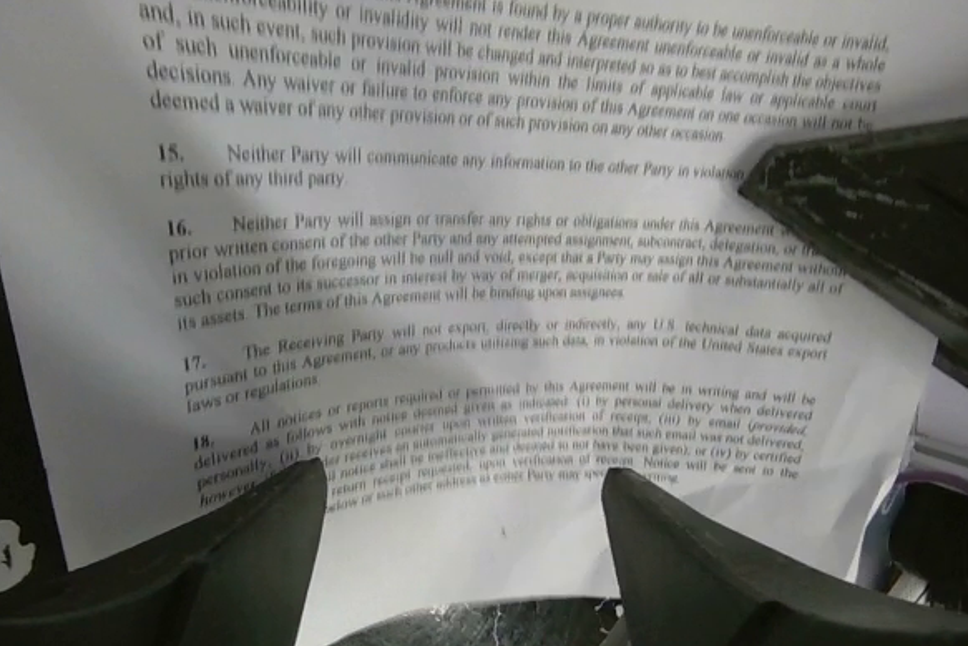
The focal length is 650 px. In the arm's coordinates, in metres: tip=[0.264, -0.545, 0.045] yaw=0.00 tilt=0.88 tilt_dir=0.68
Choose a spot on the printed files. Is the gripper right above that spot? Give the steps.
Printed files: at (500, 239)
Spot straight below the gripper: (408, 451)
Error right in the image ~ 0.022 m
Error up in the image ~ 0.051 m
Image right, in the arm's axes = (cos(yaw), sin(yaw)) = (cos(0.00), sin(0.00)) = (1.000, 0.000)
Image up, in the arm's axes = (-sin(yaw), cos(yaw)) = (0.000, 1.000)
Move = error right * image right + error up * image up = 0.022 * (1.000, 0.000) + 0.051 * (0.000, 1.000) = (0.022, 0.051) m
New position = tip + move = (0.264, -0.545) + (0.022, 0.051) = (0.286, -0.494) m
Distance to move = sqrt(0.022**2 + 0.051**2) = 0.056 m
Lined up (within 0.02 m)? 0.056 >= 0.02, so no
